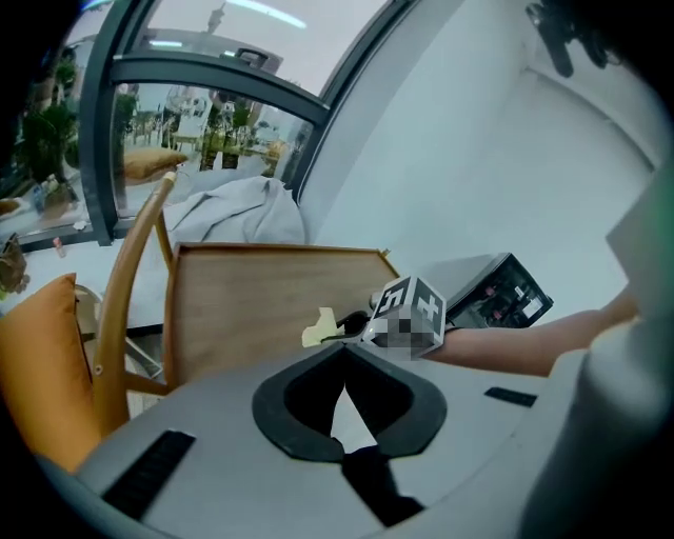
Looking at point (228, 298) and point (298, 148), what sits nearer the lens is point (228, 298).
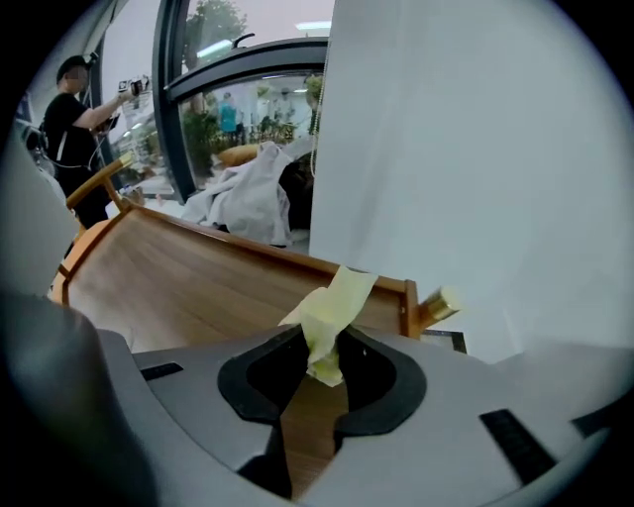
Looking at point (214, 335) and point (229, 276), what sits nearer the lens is point (214, 335).
